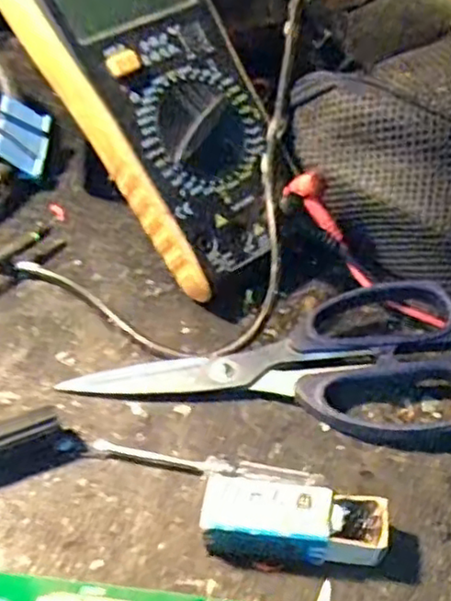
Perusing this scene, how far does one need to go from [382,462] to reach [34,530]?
5.57 inches

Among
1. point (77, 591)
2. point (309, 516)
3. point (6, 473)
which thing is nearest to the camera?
point (77, 591)

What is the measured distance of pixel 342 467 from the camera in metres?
0.27

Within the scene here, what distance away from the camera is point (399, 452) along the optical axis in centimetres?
26.8

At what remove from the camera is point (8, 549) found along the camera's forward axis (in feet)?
0.80

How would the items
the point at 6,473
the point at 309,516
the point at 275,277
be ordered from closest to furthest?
the point at 309,516 < the point at 6,473 < the point at 275,277

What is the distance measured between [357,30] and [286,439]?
273mm

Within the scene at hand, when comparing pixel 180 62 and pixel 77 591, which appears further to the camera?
pixel 180 62

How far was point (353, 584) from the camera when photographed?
228mm

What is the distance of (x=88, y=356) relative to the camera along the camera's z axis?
1.026 ft

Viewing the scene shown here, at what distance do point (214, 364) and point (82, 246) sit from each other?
114mm

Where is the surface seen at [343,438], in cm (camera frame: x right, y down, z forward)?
(5.0, 5.9, 27.5)

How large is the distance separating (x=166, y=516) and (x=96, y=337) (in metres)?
0.10

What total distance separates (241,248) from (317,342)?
61mm

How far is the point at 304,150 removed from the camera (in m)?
0.34

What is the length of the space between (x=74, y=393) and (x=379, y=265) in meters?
0.16

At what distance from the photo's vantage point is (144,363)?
0.30 m

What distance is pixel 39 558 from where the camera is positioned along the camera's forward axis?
23.9 centimetres

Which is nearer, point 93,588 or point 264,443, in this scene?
point 93,588

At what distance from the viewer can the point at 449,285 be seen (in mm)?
311

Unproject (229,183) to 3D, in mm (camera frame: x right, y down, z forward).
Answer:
(3, -53, 329)

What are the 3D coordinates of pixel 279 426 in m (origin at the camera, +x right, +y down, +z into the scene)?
(0.023, 0.054, 0.280)

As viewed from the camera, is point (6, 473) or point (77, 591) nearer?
point (77, 591)
